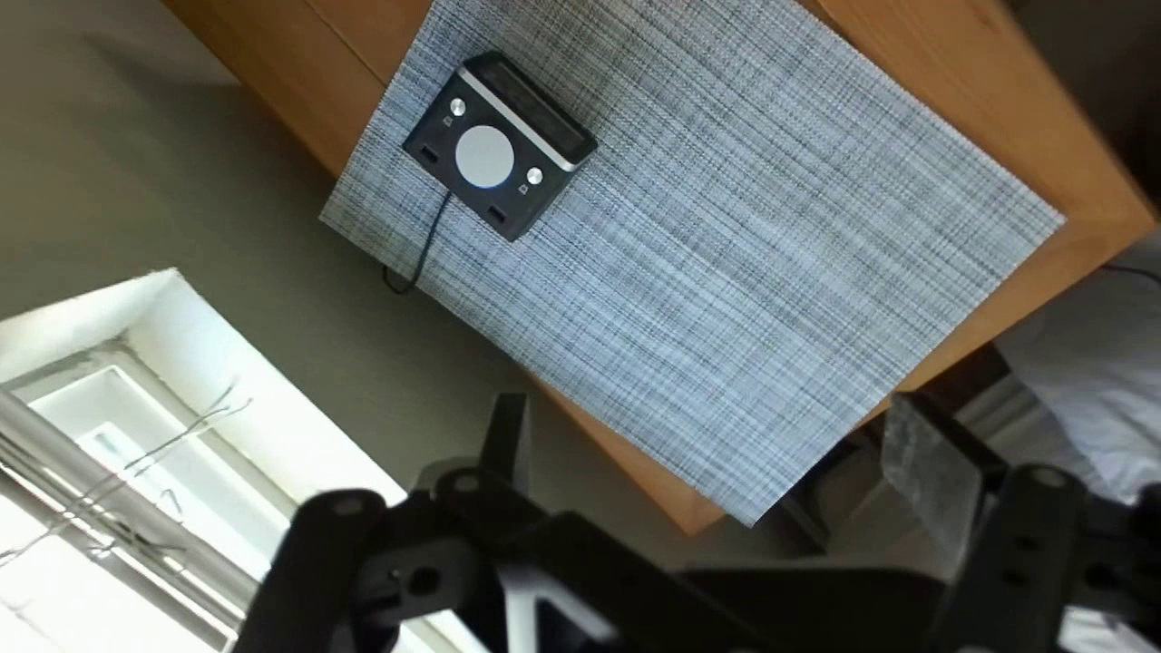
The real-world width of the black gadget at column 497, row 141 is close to 10.0cm.
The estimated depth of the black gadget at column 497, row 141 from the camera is 43.4cm.
